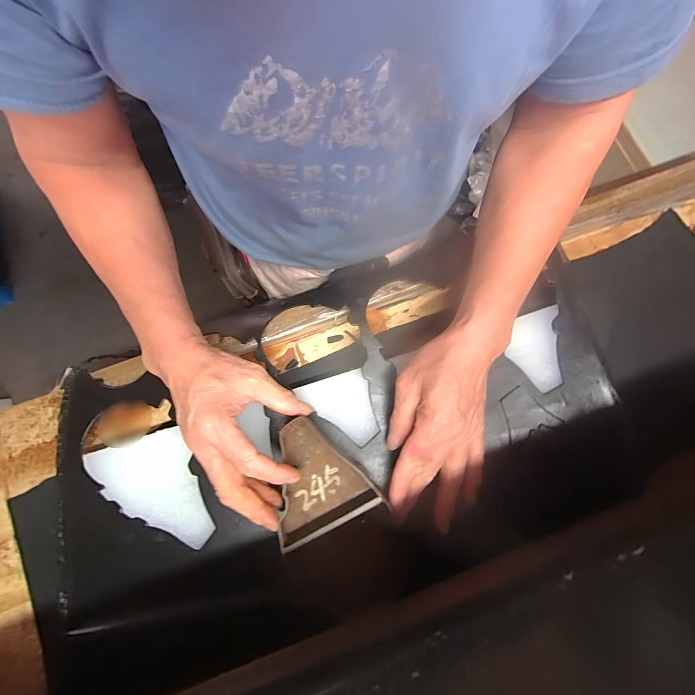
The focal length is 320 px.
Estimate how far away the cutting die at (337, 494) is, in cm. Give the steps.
Opposite edges: (298, 416), (297, 548)
Physical span ≈ 11.6 cm
Apparent span = √((298 − 297)² + (548 − 416)²) = 132 px
Depth = focal length × physical span ÷ apparent span = 320 × 11.6 ÷ 132 = 28.1 cm
